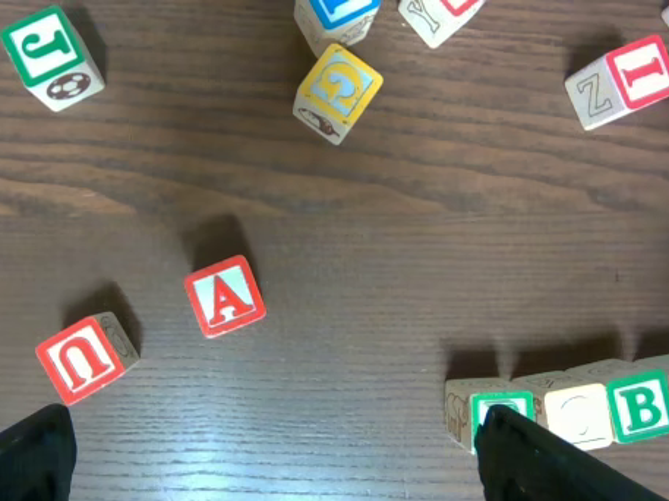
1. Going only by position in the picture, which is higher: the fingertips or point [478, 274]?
Point [478, 274].
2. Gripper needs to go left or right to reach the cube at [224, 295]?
Left.
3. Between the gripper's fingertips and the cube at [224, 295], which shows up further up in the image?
The cube at [224, 295].
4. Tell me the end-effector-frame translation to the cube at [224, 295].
Left: 2.1 cm / down: 3.4 cm / forward: 11.6 cm.
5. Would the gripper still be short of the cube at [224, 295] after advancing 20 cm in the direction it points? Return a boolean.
False
